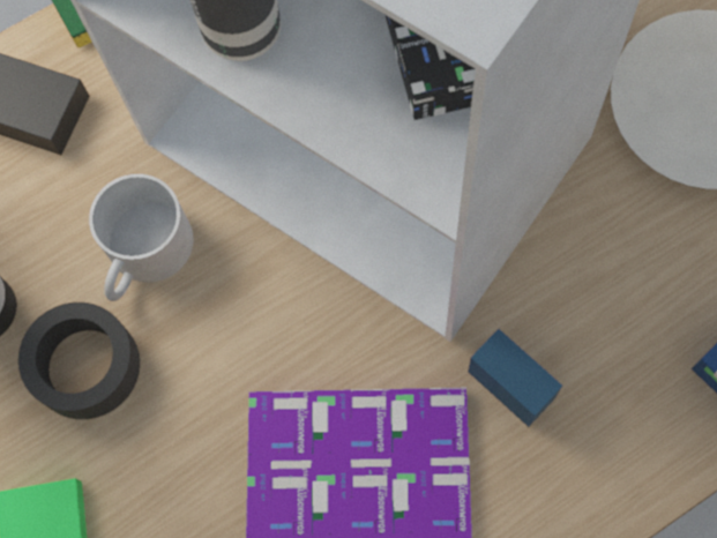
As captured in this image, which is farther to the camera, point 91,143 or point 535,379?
point 91,143

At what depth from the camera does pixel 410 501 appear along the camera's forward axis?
1163 millimetres

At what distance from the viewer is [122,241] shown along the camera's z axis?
1270 millimetres

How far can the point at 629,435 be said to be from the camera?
3.900ft

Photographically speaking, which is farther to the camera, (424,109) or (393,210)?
(393,210)

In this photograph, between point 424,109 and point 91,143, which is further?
point 91,143

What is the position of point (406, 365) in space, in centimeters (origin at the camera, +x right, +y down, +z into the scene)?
(5.0, 9.9, 122.0)

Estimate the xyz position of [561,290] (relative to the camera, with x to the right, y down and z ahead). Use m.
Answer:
(0.212, 0.022, 1.238)

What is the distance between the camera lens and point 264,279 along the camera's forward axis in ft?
4.116

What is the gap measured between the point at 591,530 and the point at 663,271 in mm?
280

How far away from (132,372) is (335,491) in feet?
0.772

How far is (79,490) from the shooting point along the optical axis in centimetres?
117.9

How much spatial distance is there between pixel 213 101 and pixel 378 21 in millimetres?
358

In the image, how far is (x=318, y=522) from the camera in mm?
1160

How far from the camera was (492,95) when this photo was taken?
70.7 centimetres

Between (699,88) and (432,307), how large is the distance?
15.24 inches

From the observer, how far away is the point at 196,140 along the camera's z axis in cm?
129.9
